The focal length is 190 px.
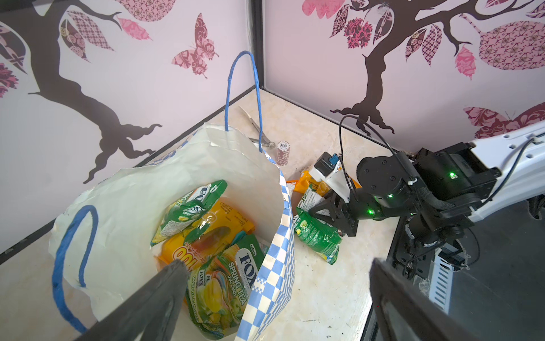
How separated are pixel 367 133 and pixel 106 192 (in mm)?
810

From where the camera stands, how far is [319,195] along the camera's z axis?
0.468m

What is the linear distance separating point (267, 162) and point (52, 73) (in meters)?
0.510

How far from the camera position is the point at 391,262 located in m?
0.454

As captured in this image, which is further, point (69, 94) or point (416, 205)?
point (69, 94)

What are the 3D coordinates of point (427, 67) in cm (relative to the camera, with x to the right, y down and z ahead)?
(43.7, -25.7, 54.6)

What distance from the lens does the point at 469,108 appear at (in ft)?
1.784

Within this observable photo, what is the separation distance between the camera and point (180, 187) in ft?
1.293

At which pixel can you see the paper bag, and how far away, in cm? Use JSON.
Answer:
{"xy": [141, 206], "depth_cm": 33.4}

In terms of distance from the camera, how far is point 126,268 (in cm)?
29.6

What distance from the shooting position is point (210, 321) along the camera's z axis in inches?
13.22

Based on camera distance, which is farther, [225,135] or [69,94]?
[69,94]

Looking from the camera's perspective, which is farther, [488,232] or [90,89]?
[488,232]

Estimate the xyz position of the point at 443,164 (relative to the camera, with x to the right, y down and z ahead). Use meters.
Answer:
(0.244, 0.002, 0.275)

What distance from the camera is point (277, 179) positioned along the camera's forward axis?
289 mm

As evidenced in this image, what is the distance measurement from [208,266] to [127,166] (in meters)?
0.457

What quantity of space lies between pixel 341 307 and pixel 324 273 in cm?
6.4

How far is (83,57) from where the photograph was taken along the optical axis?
43.3cm
